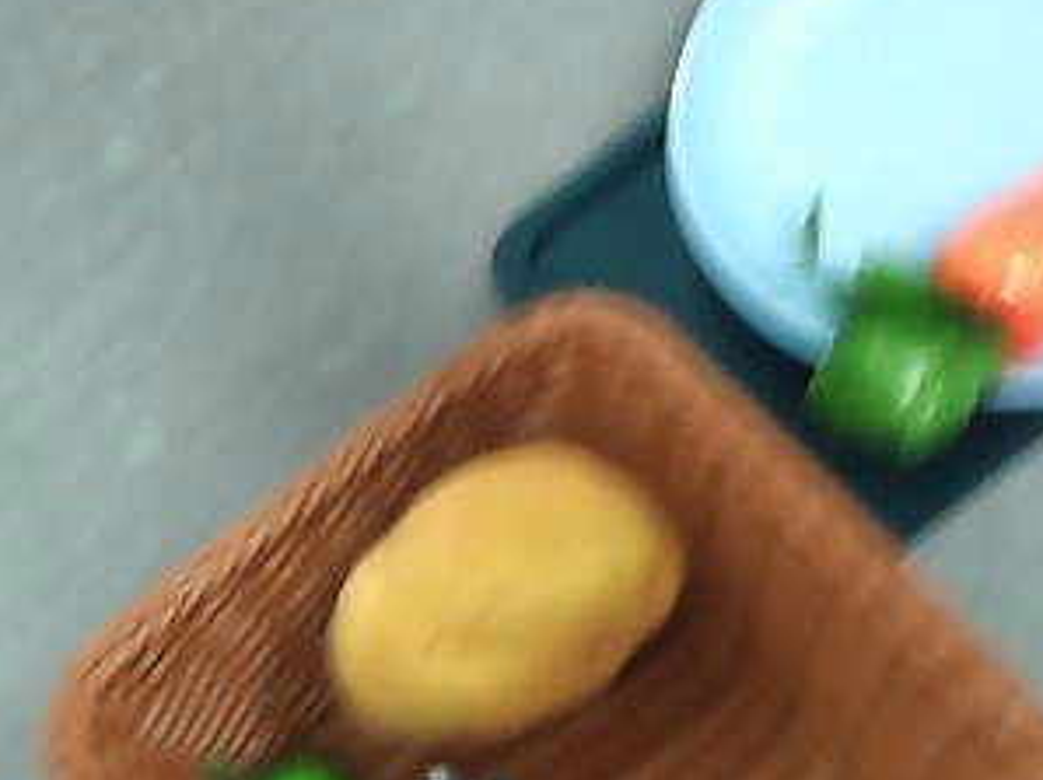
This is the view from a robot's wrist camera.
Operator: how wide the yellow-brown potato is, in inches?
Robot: Close to 3.5 inches.
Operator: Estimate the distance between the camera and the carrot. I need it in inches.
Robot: It's about 16.5 inches away.
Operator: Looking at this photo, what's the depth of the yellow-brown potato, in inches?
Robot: Maybe 15.2 inches.
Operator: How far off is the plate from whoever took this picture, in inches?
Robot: The plate sits about 20.0 inches away.
